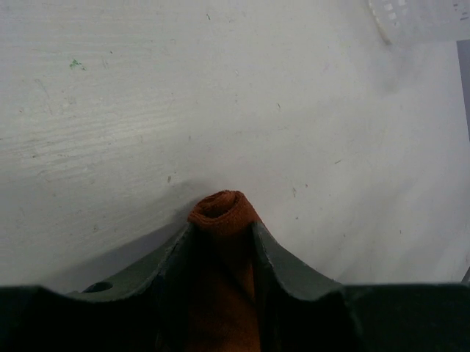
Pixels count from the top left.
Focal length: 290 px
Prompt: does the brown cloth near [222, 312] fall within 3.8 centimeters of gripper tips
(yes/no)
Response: no

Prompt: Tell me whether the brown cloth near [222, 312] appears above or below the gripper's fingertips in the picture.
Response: below

